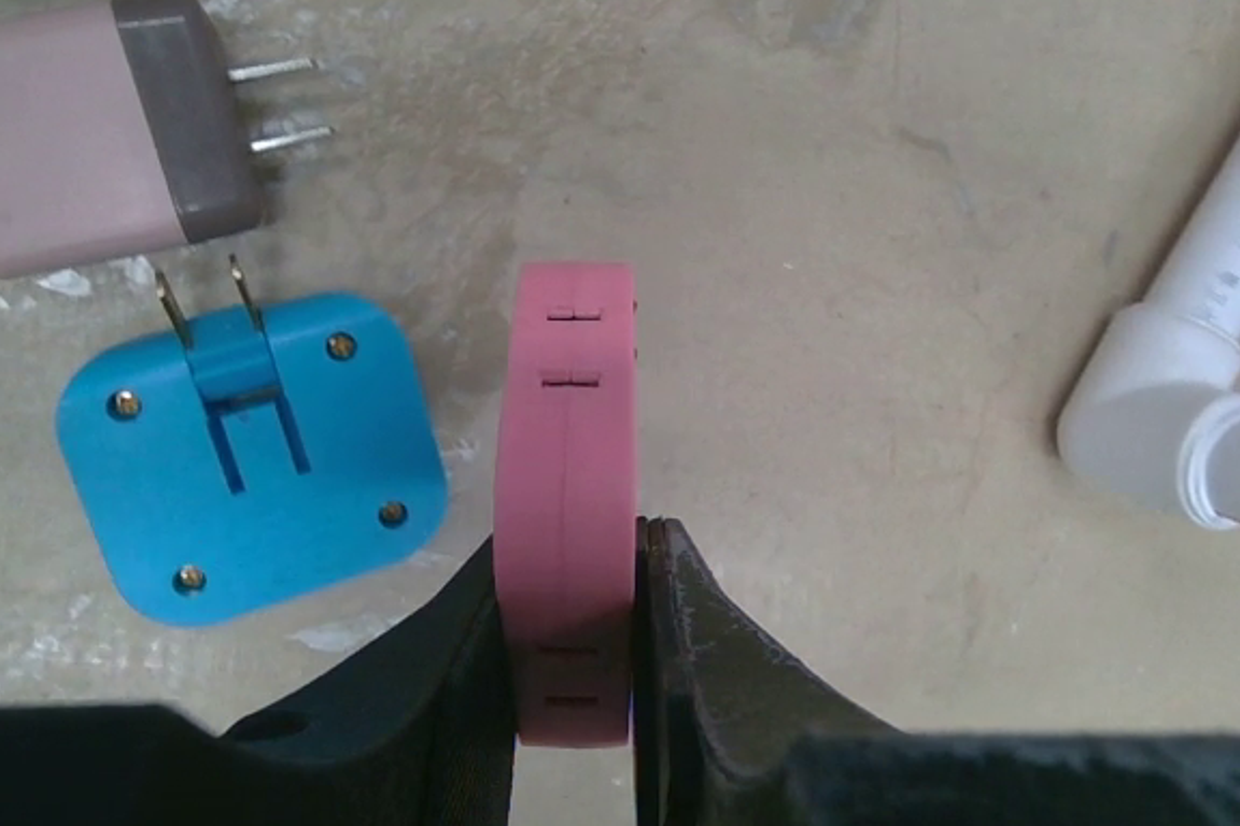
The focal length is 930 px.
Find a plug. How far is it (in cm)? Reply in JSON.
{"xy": [93, 145], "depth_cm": 14.9}
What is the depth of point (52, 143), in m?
0.147
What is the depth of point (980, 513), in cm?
25.9
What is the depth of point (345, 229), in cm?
19.0
